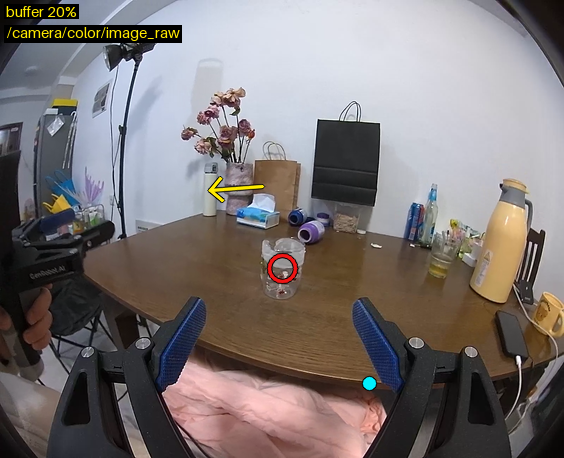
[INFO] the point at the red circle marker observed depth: 33.6 centimetres.
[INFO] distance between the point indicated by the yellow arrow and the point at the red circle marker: 67.4 centimetres.
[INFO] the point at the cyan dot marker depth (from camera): 19.4 centimetres.
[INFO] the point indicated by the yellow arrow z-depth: 88.4 centimetres.
